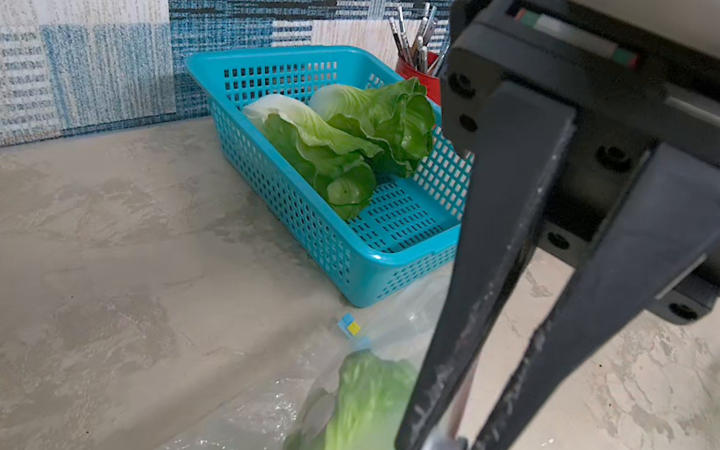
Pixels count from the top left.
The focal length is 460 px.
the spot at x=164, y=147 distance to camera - 58 cm
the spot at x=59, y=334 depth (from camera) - 39 cm
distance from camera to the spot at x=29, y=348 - 37 cm
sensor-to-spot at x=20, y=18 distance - 51 cm
